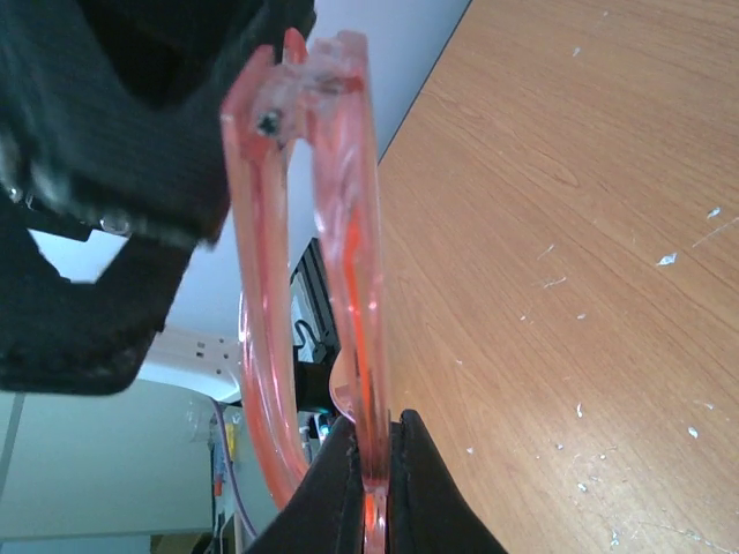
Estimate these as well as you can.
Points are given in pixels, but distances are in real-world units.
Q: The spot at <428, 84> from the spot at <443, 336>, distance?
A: Best guess: 0.344 m.
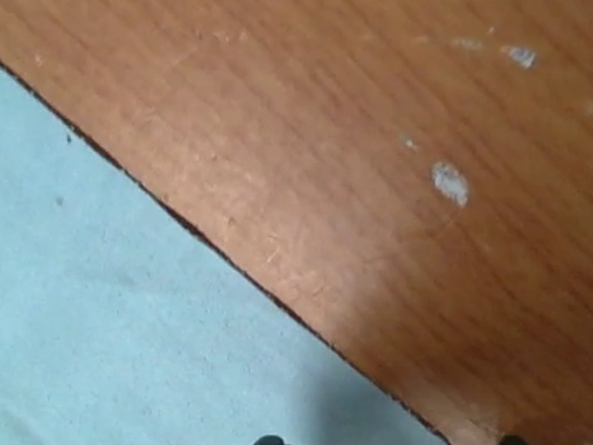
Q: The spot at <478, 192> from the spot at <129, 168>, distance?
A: Best guess: 0.053 m.
